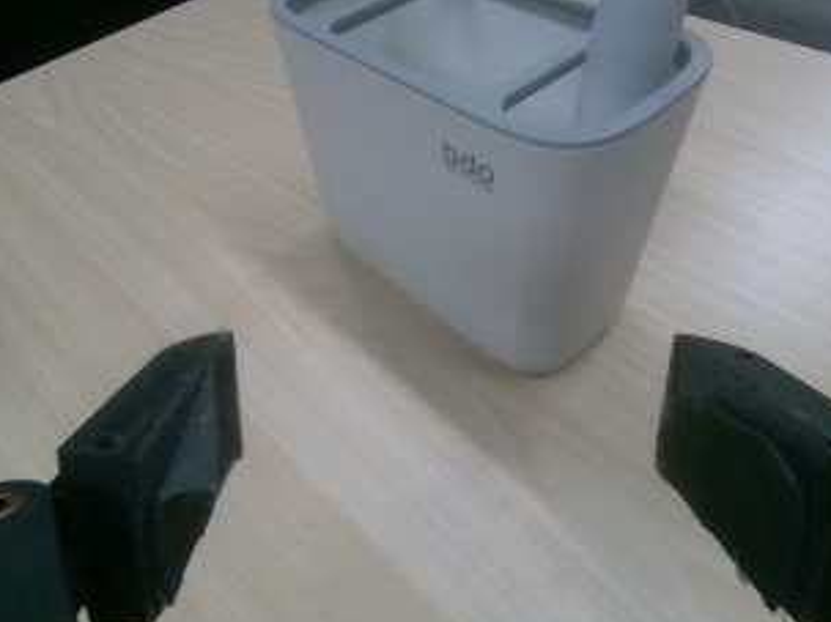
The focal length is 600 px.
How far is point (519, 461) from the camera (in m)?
0.217
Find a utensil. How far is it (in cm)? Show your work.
Position in the image: (634, 53)
Opposite edges: (588, 53), (672, 70)
Apparent span = sqrt((672 - 588)**2 + (70 - 53)**2) = 86 px
Real span ~ 2.4 cm
Distance from the camera = focal length * real span / apparent span = 600 * 2.4 / 86 = 16.7 cm
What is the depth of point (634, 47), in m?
0.160
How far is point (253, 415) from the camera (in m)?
0.239
